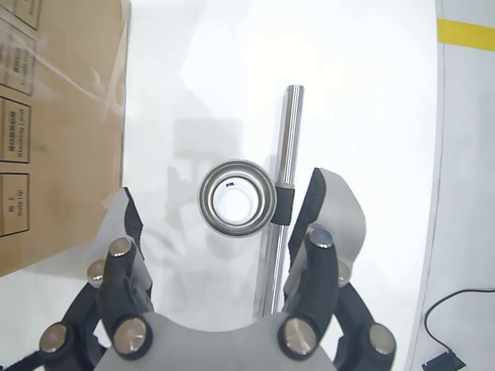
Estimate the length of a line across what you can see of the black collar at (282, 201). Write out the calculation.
Real size ~ 3.5 cm
Edge pixels: (280, 225), (285, 185)
Apparent size = sqrt((285 - 280)**2 + (225 - 185)**2) = 40 px
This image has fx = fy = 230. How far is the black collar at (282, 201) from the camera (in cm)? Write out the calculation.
Distance = focal length * real size / apparent size = 230 * 3.5 / 40 = 20.1 cm
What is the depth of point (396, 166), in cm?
20.0
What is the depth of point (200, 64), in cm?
22.0
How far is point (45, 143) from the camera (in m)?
0.137
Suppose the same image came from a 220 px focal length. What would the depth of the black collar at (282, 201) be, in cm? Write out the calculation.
Distance = focal length * real size / apparent size = 220 * 3.5 / 40 = 19.2 cm
